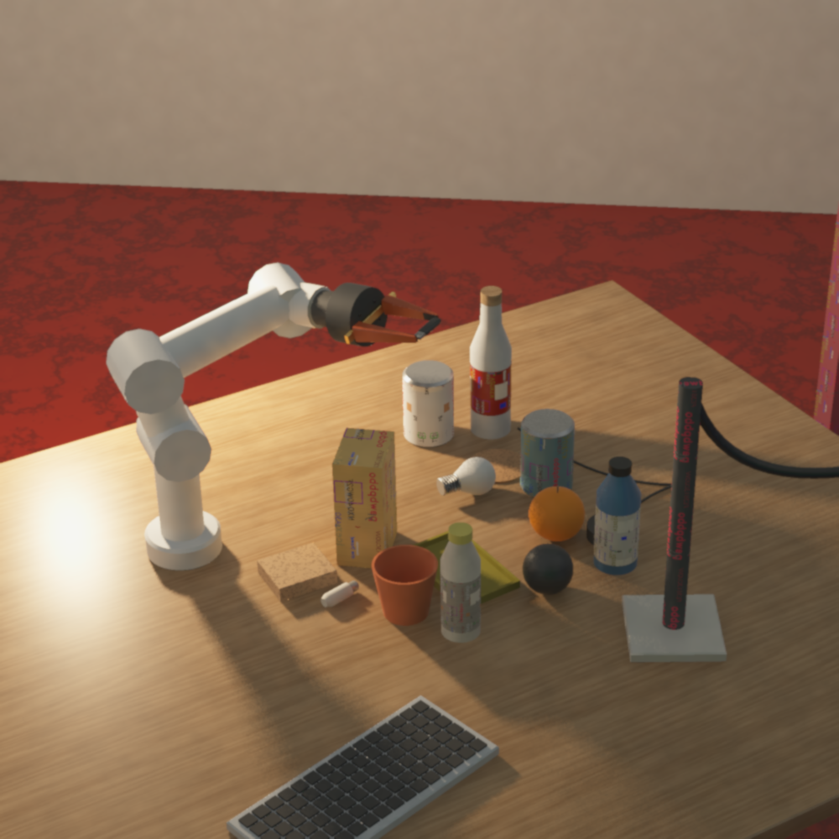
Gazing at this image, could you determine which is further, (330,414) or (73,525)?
(330,414)

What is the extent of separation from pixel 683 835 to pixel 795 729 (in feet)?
0.750

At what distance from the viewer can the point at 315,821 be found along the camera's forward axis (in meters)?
2.034

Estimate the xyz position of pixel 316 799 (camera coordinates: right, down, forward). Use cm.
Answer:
(-11.5, 42.5, 206.2)

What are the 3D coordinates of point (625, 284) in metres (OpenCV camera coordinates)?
(0.493, -0.322, 4.418)

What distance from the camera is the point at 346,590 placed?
238.9 centimetres

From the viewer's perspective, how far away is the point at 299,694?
2.241 m

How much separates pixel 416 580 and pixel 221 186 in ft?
8.888

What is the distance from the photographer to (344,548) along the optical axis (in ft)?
8.018

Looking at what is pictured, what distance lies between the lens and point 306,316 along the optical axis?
256.9 centimetres

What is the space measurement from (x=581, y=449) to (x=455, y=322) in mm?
1611

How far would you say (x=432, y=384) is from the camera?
2644 millimetres

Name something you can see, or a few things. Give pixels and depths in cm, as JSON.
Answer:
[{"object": "bulb", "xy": [469, 478], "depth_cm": 256.4}, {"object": "box", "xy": [364, 496], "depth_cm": 239.3}]

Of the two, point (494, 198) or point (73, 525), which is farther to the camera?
point (494, 198)

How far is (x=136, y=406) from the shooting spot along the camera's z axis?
230.6 centimetres

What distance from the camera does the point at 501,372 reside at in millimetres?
2663

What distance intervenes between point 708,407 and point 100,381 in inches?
67.79

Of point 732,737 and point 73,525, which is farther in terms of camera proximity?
point 73,525
